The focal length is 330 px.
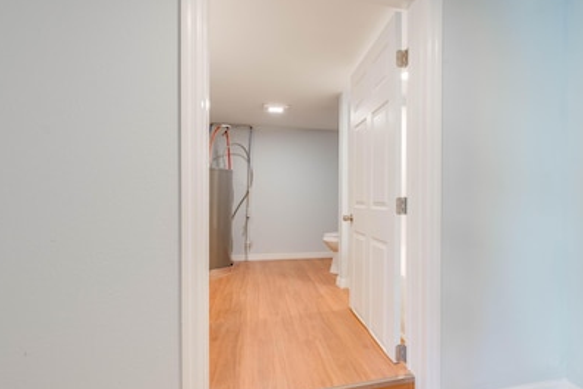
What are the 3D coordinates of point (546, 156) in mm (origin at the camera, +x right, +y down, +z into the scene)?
(1253, -186, 1415)

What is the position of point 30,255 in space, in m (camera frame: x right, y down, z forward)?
(-0.81, 0.20, 1.26)

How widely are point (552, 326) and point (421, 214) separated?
35.3 inches

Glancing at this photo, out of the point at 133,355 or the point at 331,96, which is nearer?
the point at 133,355

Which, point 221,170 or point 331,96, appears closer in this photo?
point 331,96

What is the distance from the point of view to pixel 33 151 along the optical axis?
1267mm

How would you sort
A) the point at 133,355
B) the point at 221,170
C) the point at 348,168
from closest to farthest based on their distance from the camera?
the point at 133,355
the point at 348,168
the point at 221,170

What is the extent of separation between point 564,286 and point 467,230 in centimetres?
63

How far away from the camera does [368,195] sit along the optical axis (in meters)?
2.08

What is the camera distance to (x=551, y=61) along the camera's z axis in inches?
56.2

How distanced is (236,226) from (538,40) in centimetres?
432

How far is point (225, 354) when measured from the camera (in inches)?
76.6

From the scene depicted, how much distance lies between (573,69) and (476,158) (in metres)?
0.68

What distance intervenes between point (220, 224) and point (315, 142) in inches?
74.0

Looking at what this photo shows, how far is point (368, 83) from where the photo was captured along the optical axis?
2173 mm

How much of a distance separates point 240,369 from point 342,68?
7.43 ft

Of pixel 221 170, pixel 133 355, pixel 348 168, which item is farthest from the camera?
pixel 221 170

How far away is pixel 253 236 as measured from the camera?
5111mm

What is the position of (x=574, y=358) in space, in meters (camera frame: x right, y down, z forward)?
(1.38, 0.80, 1.36)

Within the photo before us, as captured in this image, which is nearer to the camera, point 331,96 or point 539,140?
point 539,140

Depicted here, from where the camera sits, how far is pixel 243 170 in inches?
201

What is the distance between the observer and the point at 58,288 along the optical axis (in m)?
1.27

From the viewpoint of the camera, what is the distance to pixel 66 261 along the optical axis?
4.17ft
